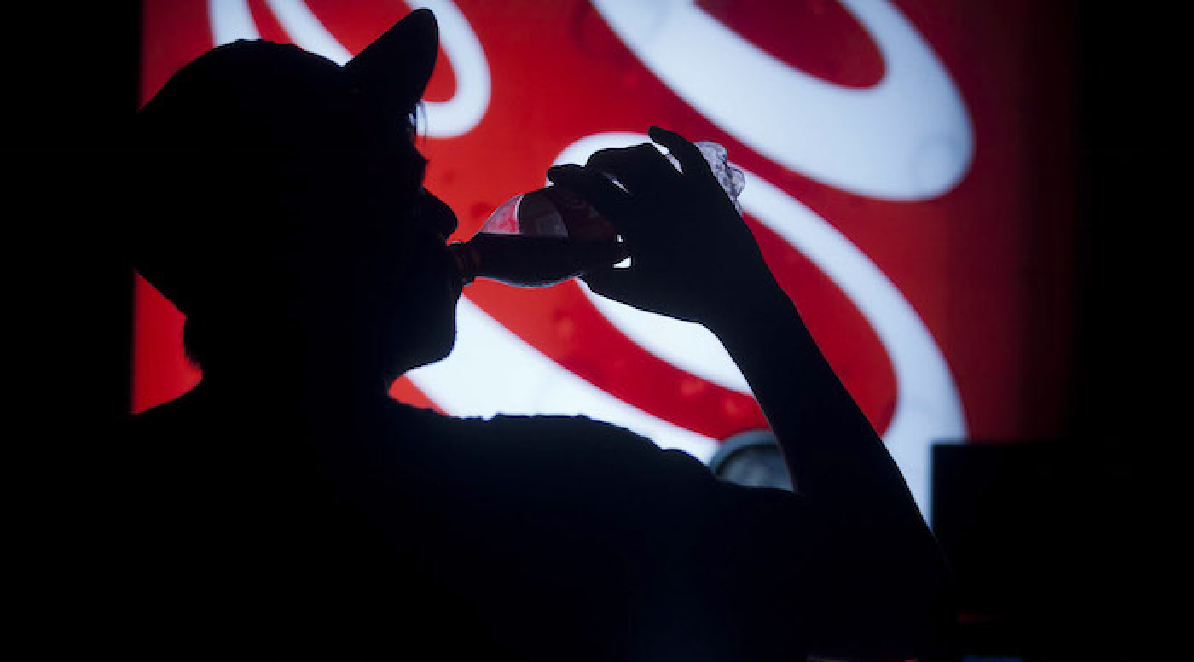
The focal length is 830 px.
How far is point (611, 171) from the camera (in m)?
0.665
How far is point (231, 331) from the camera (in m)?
0.568
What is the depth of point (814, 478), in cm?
59.9
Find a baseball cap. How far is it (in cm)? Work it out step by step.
Position in the image: (253, 142)
Edge pixels: (133, 248), (423, 9)
Size in the image = √((423 - 133)² + (248 - 9)²) = 376 px
True size ≈ 26.0 cm
Distance from the camera = focal length × true size / size in the image = 830 × 26.0 / 376 = 57.4 cm
